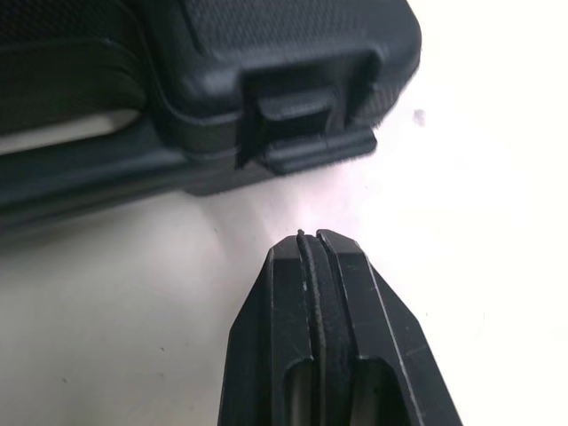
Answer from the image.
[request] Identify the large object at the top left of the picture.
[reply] It is a black hard carrying case with a handle.
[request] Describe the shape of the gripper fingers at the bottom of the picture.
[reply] Tapered, narrowing toward the tip
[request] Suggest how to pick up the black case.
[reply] Grip it firmly by its handle
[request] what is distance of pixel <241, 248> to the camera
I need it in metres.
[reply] about 0.117 meters
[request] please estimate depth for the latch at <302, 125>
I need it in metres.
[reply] about 0.078 meters
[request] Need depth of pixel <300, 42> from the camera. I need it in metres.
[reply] about 0.069 meters
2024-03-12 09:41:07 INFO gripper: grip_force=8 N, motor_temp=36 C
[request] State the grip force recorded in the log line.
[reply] The recorded grip force is 8 N.
